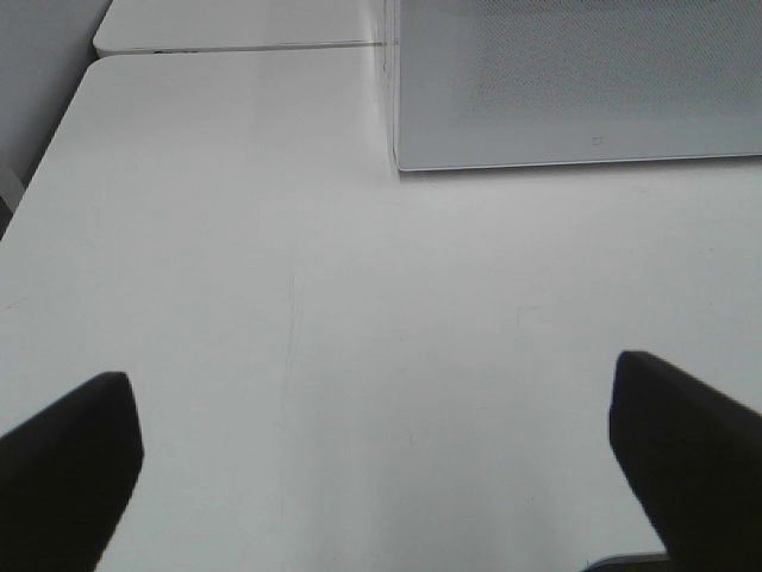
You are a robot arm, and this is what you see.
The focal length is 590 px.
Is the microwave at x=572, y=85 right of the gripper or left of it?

Right

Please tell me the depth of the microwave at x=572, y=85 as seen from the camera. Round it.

0.47 m

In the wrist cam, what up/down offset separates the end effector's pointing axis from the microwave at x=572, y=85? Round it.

Up: 0.04 m

